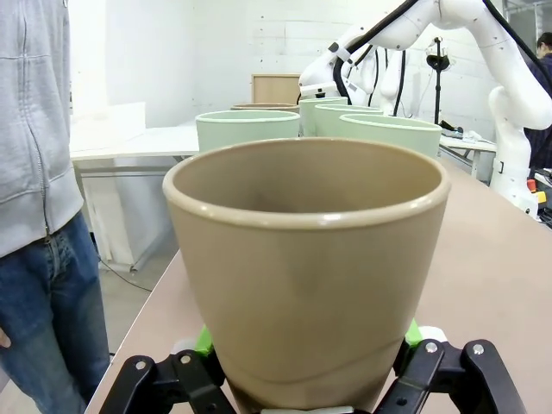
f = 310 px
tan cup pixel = (306, 267)
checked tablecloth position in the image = no checked tablecloth visible
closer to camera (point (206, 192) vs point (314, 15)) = point (206, 192)
